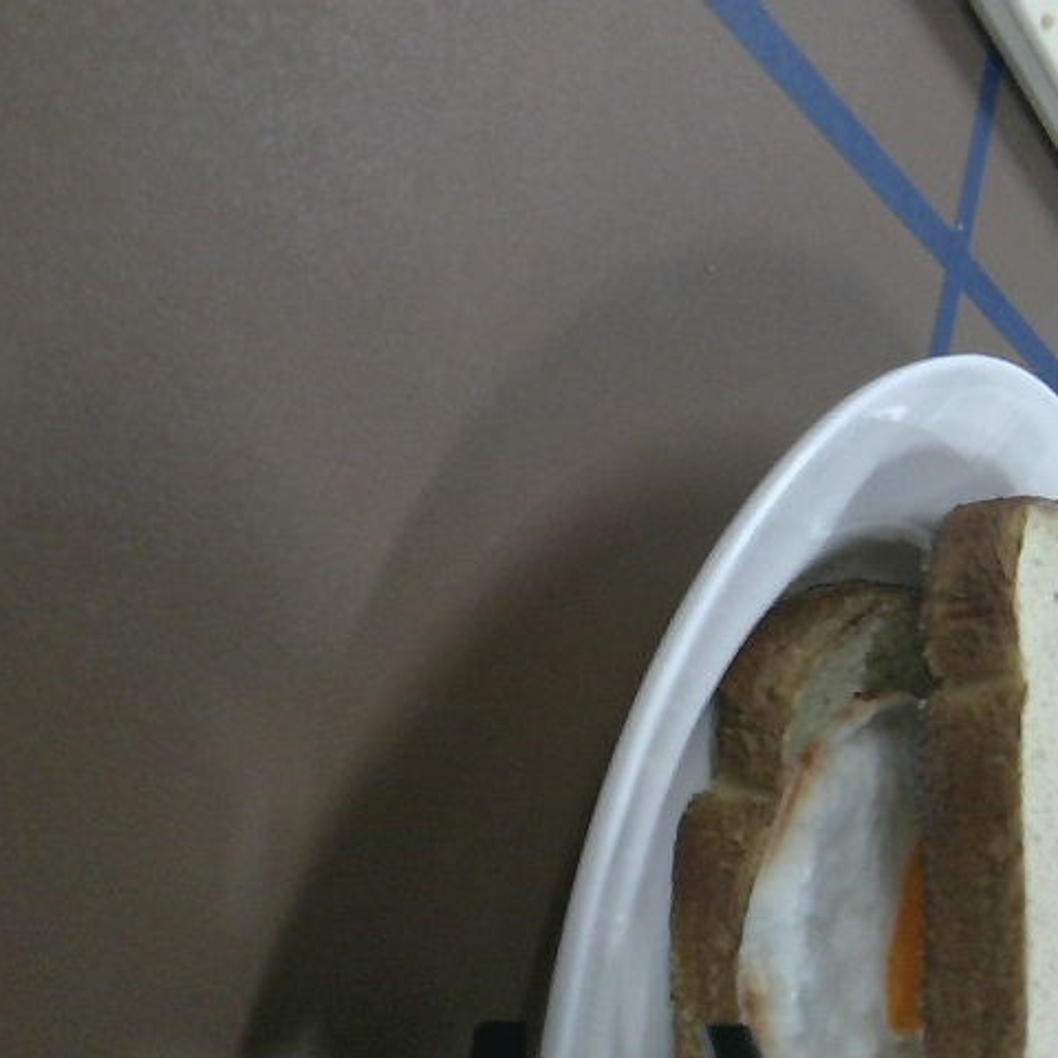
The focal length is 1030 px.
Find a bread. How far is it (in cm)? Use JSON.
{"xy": [832, 644], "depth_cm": 17.8}
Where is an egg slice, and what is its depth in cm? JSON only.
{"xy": [832, 946], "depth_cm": 17.2}
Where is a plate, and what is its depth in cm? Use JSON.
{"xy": [948, 430], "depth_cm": 19.1}
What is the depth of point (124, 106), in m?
0.109
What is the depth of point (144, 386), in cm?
11.3
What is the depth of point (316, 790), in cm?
13.3
